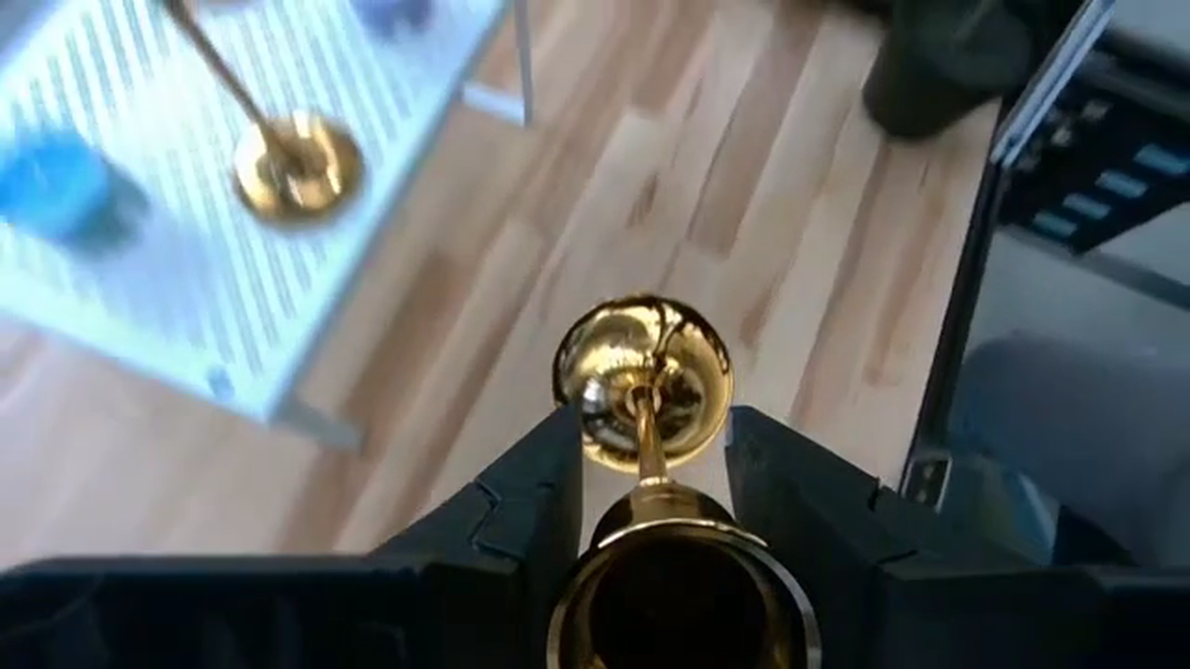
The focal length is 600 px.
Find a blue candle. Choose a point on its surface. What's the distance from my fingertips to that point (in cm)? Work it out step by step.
Where the fingertips would meet: pixel (655, 444), depth ≈ 11.0 cm
Blue candle: pixel (56, 173), depth ≈ 27.6 cm
Forward = object depth - fingertip depth = 27.6 - 11.0 = 16.6 cm
Right of the fingertips ≈ -26.2 cm
Down from the fingertips ≈ -9.6 cm
Straight-line distance = √(forward² + right² + down²) = √(16.6² + (-26.2)² + (-9.6)²) = 32.5 cm
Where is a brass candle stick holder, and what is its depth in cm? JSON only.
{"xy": [300, 158], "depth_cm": 31.2}
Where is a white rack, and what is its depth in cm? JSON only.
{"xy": [205, 303], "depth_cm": 30.0}
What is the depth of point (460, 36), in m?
0.357
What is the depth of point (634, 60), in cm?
54.9
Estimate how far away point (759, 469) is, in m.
0.088
